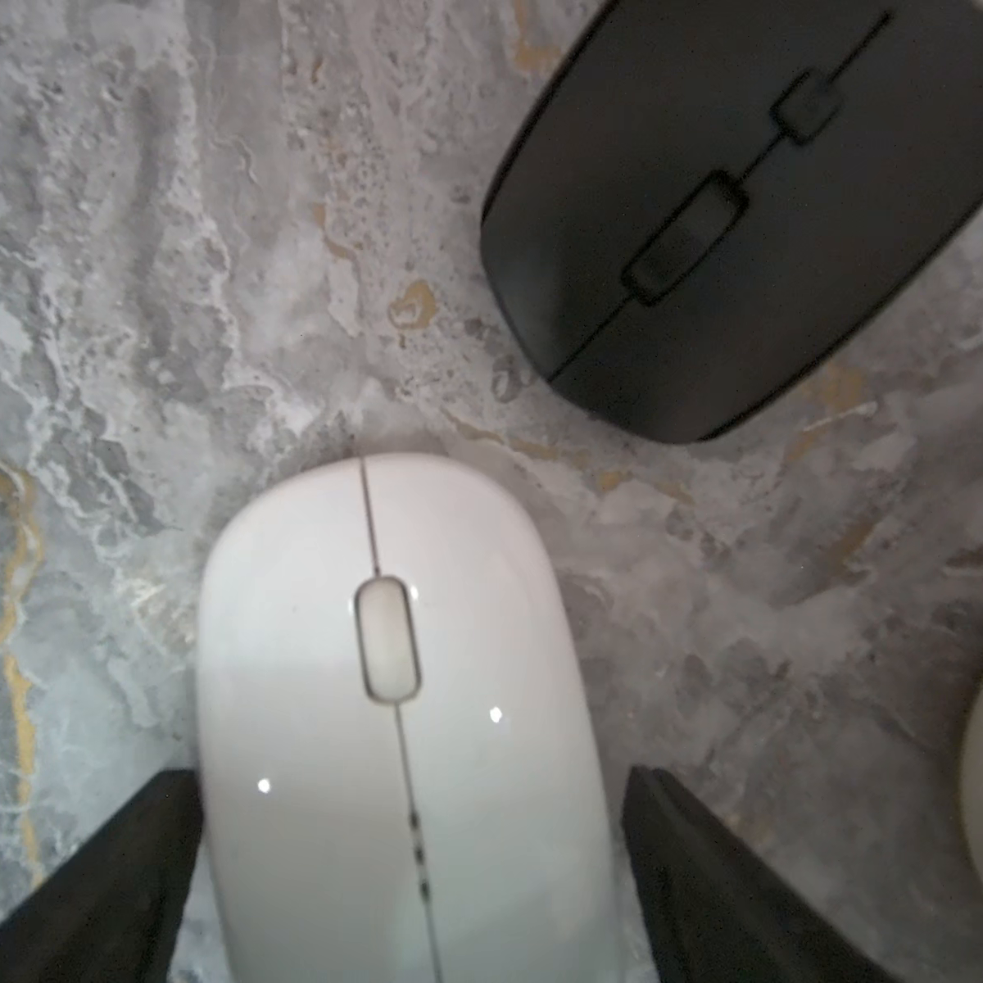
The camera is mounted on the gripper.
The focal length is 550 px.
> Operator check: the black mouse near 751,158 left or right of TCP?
right
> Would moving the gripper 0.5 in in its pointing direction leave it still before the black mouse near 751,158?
yes
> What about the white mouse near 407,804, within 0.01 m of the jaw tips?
no
